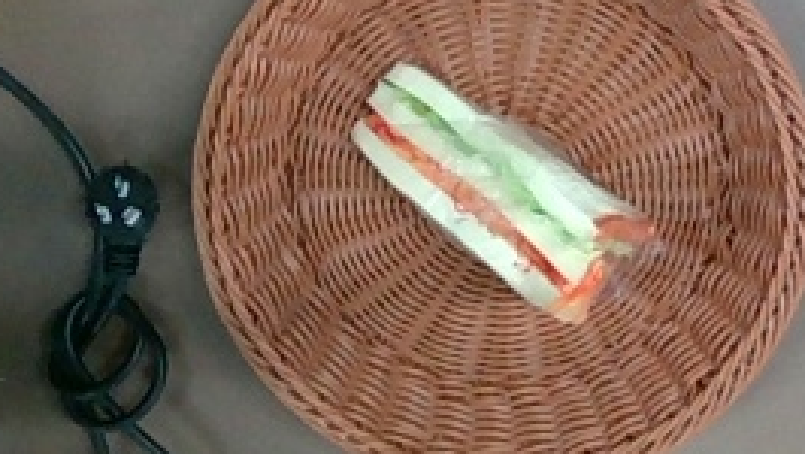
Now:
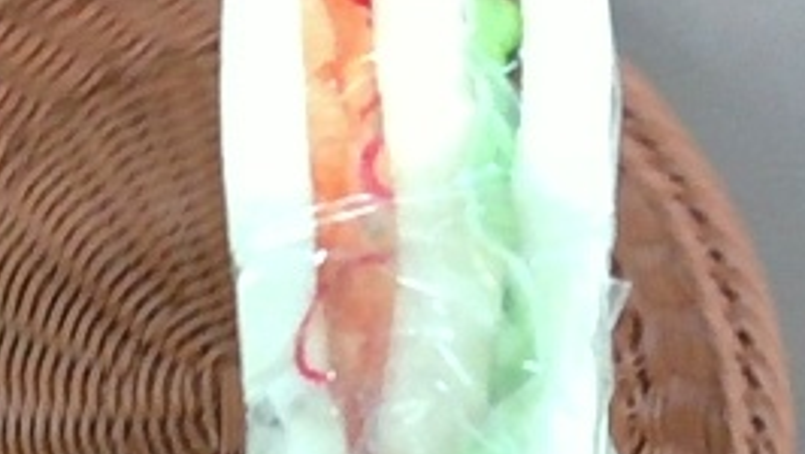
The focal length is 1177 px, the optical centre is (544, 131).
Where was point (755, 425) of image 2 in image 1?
[798, 166]
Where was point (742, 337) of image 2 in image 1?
[791, 118]
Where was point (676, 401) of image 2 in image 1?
[748, 160]
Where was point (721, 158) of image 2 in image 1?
[765, 17]
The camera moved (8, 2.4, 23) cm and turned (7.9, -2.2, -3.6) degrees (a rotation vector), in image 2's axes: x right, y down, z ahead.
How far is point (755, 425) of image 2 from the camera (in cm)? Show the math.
In image 1: (798, 166)
Lens distortion: small
With the camera's turn undone = (798, 166) rotated by (-7.9, 2.2, 3.6) degrees = (842, 349)
Disparity in x = 842 − 755 = 87 px
Pixels from centre = 842 − 544 = 298 px
Depth = (focal length × move right − pixels from centre × move ahead) / disparity = (1177 × 8 − 298 × 23) / 87 = (9416 − 6854) / 87 = 2562 / 87 = 29.4 cm
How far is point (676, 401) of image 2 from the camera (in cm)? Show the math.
In image 1: (748, 160)
Lens distortion: small
With the camera's turn undone = (748, 160) rotated by (-7.9, 2.2, 3.6) degrees = (791, 339)
Disparity in x = 791 − 676 = 115 px
Pixels from centre = 791 − 544 = 247 px
Depth = (focal length × move right − pixels from centre × move ahead) / disparity = (1177 × 8 − 247 × 23) / 115 = (9416 − 5681) / 115 = 3735 / 115 = 32.5 cm
